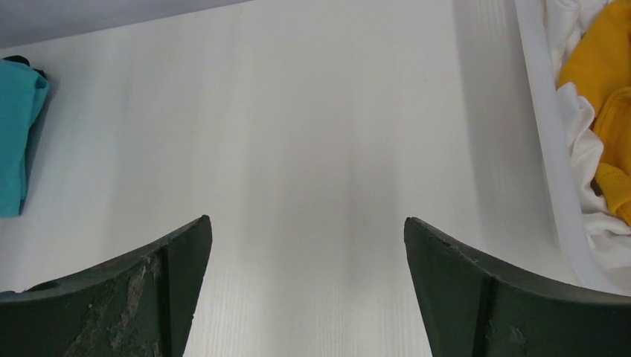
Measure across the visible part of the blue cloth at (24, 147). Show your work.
Actual span ≈ 19.8 cm
Edges: (24, 65), (24, 199)
Apparent span = 199 − 65 = 134 px
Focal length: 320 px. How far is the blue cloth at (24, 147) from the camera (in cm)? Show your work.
Depth = focal length × actual span / apparent span = 320 × 19.8 / 134 = 47.3 cm
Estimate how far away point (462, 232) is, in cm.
29.2
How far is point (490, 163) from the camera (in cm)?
30.1
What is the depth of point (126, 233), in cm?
38.6
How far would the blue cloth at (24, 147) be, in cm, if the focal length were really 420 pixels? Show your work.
Depth = focal length × actual span / apparent span = 420 × 19.8 / 134 = 62.1 cm
